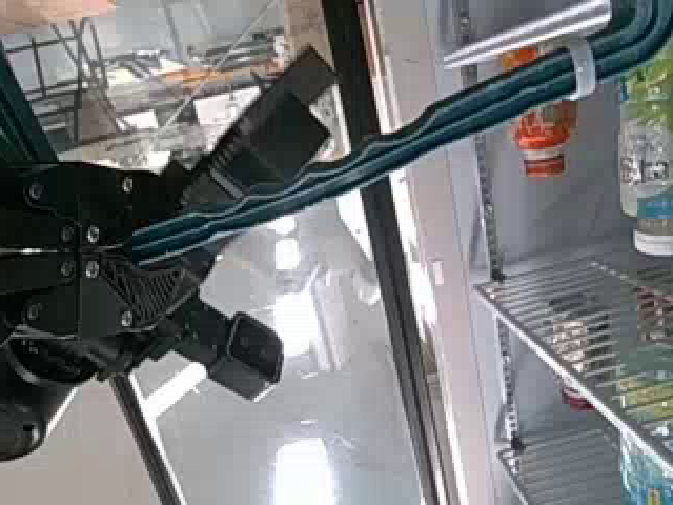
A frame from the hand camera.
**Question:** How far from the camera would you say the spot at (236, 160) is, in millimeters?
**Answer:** ~176 mm.

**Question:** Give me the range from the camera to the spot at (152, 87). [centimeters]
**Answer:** ~60.8 cm.

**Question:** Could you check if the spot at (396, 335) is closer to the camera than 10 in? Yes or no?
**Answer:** No.

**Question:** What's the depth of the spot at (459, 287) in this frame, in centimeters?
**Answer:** ~61.9 cm.

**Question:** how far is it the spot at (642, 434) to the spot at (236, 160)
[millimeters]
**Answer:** ~330 mm.

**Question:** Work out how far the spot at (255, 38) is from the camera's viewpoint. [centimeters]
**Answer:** ~58.9 cm.

